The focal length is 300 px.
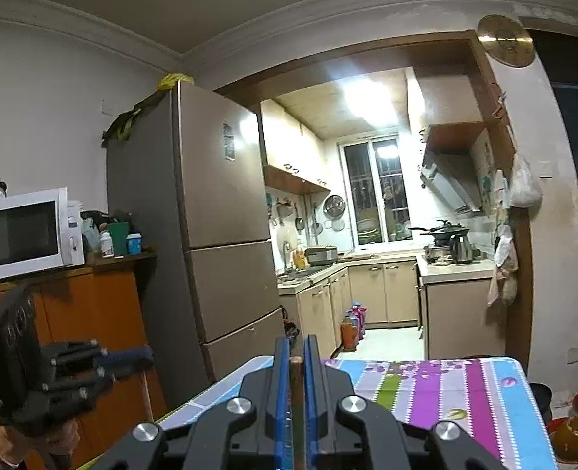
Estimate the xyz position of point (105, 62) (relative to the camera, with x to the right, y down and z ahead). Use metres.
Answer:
(-1.080, -1.070, 1.331)

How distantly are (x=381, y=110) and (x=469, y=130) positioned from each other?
1.46m

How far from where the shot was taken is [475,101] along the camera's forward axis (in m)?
1.44

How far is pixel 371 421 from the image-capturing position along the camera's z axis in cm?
6.5

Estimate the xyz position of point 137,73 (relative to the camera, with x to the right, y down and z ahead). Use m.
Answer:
(-0.970, -1.077, 1.573)

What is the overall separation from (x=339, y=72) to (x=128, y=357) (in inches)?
73.64

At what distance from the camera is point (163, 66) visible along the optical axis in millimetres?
1739

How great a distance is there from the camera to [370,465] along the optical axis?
51mm

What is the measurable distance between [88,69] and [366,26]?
62.16 inches

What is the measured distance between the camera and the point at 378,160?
363.7 cm

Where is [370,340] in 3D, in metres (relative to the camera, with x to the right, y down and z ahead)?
(0.834, 1.061, 2.859)

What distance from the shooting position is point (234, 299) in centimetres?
121.4

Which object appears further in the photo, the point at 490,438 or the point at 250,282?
the point at 250,282

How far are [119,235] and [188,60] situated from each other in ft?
5.03

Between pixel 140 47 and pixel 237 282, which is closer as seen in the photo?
pixel 237 282

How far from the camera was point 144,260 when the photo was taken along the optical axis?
3.908ft

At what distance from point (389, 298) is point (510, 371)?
266.4 centimetres

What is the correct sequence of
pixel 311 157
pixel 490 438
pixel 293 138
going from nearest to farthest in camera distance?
1. pixel 490 438
2. pixel 293 138
3. pixel 311 157

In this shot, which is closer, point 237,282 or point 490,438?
point 490,438

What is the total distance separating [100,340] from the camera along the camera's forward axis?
0.87m

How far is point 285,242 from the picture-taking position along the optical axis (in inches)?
124.01

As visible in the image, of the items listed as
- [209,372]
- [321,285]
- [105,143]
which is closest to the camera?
[209,372]

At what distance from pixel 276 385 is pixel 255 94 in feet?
6.72
